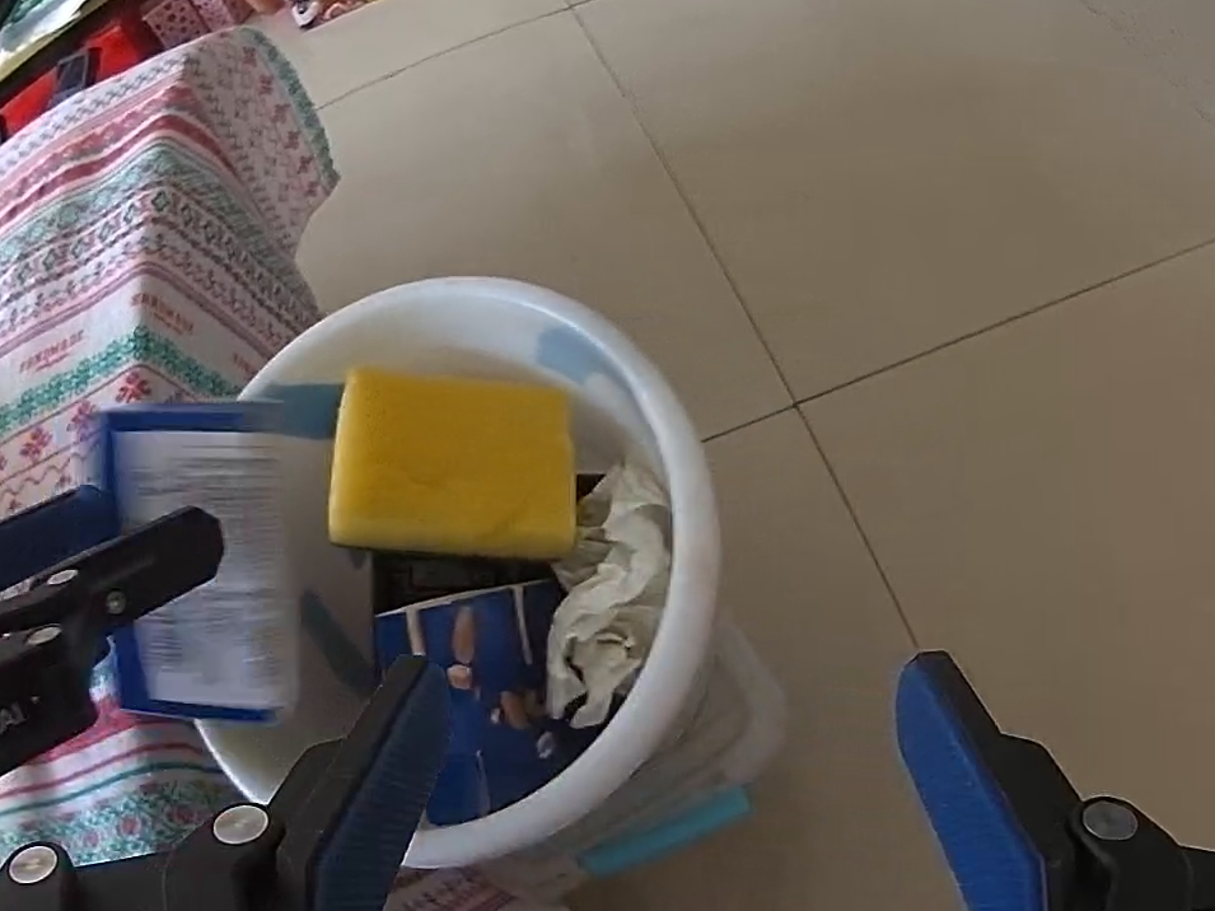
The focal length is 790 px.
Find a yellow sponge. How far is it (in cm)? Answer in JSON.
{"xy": [462, 467], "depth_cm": 26.2}
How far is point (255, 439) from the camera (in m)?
0.190
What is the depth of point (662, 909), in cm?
44.2
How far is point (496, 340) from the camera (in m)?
0.273
